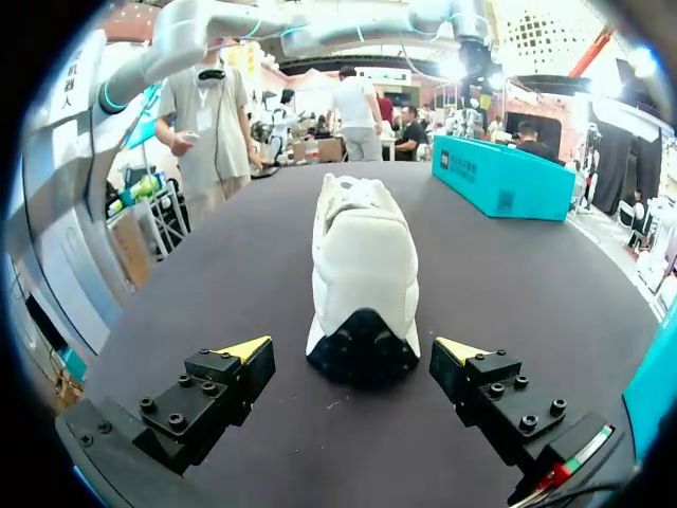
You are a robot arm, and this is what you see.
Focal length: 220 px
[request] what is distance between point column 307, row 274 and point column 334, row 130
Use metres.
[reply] 2.946 m
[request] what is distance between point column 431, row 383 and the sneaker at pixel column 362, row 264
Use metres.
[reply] 0.116 m
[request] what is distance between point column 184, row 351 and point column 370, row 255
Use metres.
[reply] 0.213 m
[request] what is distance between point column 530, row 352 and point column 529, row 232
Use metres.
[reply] 0.302 m
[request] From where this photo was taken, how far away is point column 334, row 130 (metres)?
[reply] 2.623 m
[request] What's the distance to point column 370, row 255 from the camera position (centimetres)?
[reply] 10.6 cm
